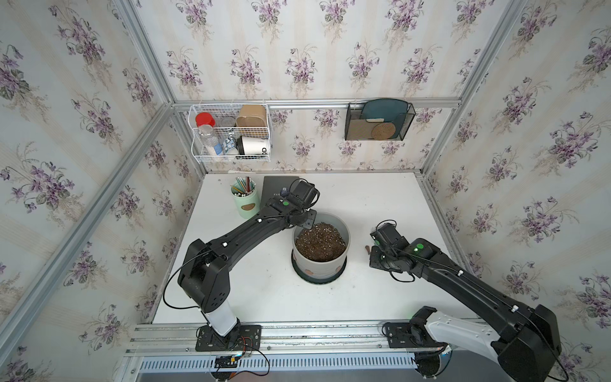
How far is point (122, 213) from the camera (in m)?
0.73
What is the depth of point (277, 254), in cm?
93.7
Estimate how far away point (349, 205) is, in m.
1.09
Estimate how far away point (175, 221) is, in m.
1.01
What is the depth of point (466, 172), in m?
0.99
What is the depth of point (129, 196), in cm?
76.2
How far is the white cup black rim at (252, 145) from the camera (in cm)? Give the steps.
Edges: (236, 145), (268, 145)
Actual span: about 12.5 cm
Apparent span = 268 - 236 = 32 px
Focal length: about 230 px
Depth = focal length * actual span / apparent span = 230 * 12.5 / 32 = 89.8 cm
